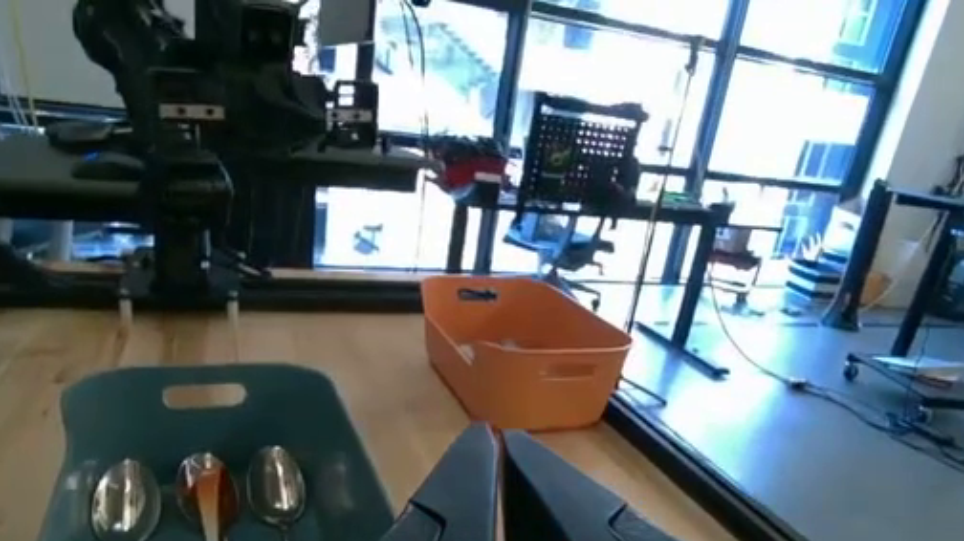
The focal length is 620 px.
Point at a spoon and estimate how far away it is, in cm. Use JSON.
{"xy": [123, 497], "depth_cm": 33.6}
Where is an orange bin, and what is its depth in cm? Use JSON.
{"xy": [526, 354], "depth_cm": 46.7}
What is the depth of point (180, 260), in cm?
66.2
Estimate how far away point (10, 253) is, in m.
0.614
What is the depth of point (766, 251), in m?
4.586
